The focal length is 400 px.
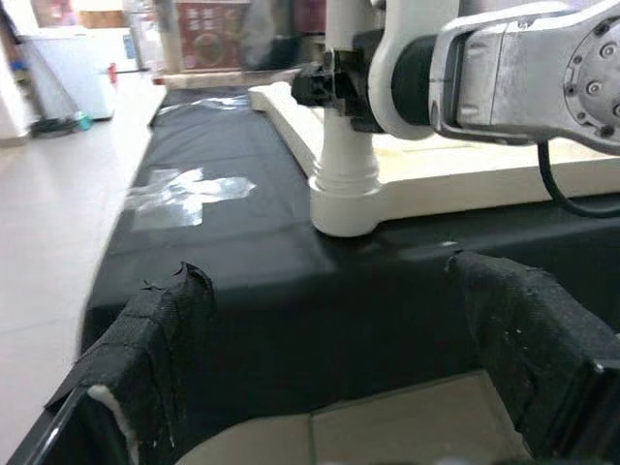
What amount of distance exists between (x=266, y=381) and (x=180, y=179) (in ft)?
0.867

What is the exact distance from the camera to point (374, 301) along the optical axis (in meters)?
0.298

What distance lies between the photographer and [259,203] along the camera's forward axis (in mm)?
399

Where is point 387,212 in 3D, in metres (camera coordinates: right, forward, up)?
(0.061, 0.342, 0.013)

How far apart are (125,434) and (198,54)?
136.4cm

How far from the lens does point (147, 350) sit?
0.070 metres

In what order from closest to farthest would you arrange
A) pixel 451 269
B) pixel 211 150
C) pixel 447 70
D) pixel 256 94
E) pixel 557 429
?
pixel 557 429, pixel 451 269, pixel 447 70, pixel 211 150, pixel 256 94

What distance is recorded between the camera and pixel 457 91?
7.21 inches

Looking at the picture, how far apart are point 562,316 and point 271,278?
0.236m

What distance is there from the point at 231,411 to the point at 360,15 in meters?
0.293

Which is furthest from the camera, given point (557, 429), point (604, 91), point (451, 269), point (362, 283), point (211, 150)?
point (211, 150)

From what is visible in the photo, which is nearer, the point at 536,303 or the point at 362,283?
the point at 536,303

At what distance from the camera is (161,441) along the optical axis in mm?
74

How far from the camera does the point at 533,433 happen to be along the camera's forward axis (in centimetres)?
7.1

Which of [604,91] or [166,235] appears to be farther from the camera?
[166,235]

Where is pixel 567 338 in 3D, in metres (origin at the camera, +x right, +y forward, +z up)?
(0.041, 0.065, -0.018)

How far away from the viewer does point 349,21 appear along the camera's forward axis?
24.8 cm

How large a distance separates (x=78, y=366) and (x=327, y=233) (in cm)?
27.7

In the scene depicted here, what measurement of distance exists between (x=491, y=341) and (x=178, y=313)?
68 mm

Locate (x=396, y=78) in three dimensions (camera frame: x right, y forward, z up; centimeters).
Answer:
(4.3, 21.2, 8.0)

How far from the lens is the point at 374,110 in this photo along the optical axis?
226mm

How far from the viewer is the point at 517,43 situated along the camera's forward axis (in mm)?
156

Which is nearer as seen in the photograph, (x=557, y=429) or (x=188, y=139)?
(x=557, y=429)
